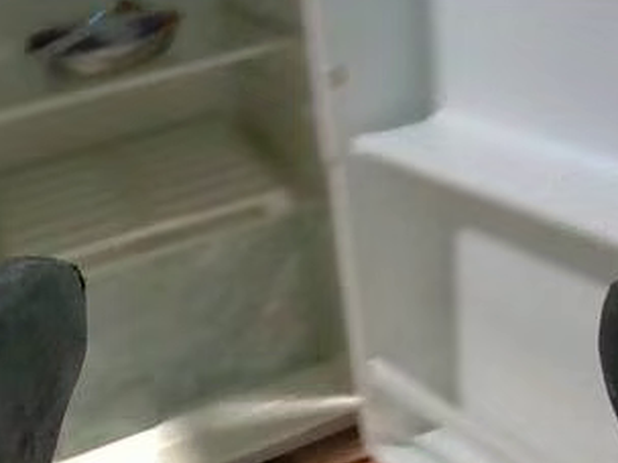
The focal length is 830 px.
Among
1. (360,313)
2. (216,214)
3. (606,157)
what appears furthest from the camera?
(216,214)

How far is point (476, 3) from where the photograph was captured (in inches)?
22.42

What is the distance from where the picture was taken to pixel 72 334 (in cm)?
10.1

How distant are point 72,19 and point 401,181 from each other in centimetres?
47.4

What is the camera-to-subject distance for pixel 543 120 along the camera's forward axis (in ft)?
1.806

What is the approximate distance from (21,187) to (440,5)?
53.6 centimetres

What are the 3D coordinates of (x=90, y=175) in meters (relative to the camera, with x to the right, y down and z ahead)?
(-0.247, -0.063, 0.923)

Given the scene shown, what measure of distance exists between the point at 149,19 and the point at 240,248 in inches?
9.69

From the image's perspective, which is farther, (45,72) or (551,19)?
(45,72)

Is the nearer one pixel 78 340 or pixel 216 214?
pixel 78 340

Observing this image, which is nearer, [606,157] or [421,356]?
[606,157]

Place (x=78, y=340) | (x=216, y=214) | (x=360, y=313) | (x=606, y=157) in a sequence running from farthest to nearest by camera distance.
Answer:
(x=216, y=214)
(x=360, y=313)
(x=606, y=157)
(x=78, y=340)

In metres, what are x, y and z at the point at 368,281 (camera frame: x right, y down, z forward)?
(0.050, 0.042, 0.688)

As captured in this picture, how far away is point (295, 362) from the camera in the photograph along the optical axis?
95.0cm

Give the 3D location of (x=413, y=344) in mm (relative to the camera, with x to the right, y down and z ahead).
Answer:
(94, 101, 737)

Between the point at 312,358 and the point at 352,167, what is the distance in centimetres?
37.9

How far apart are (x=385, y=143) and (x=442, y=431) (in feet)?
0.933

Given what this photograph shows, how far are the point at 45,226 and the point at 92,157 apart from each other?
146mm

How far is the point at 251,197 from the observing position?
0.849 meters

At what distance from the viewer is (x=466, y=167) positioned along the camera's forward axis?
56.3 centimetres

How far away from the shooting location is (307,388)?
3.045 feet

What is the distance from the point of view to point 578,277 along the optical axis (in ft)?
1.845

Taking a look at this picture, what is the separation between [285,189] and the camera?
86.1cm
